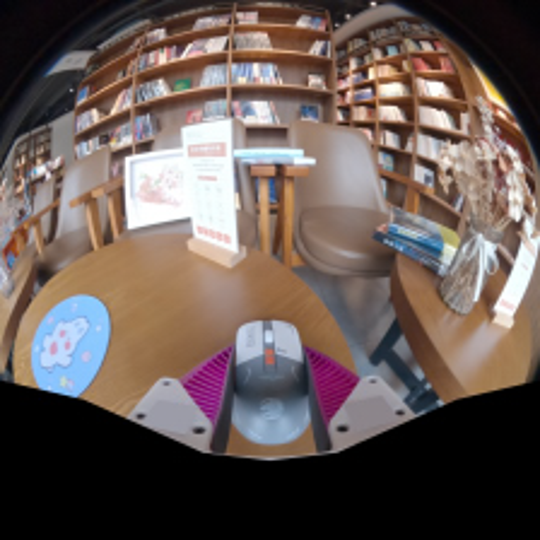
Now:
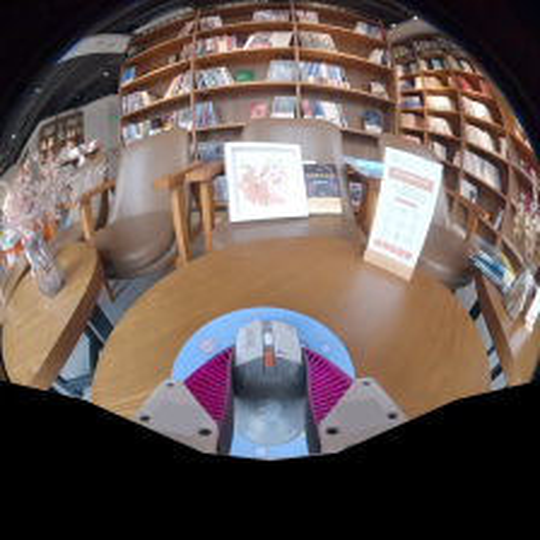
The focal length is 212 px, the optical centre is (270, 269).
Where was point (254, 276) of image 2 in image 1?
[93, 273]
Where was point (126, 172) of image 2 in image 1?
[67, 191]
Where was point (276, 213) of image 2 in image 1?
[169, 216]
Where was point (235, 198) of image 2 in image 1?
[132, 207]
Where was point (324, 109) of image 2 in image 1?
[254, 108]
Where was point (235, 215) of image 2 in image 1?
[132, 223]
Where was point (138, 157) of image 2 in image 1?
[75, 177]
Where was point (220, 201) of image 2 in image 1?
hidden
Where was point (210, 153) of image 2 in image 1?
hidden
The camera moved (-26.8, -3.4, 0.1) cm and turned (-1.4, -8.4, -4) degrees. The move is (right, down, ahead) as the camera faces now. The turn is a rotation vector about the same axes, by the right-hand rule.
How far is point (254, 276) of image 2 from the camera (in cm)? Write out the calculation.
Match in image 1: (93, 273)
Lens distortion: too large to triangulate
Depth by eye ≈ 34.4 cm
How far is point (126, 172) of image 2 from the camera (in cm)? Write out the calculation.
Match in image 1: (67, 191)
Lens distortion: too large to triangulate
Depth by eye ≈ 80.8 cm
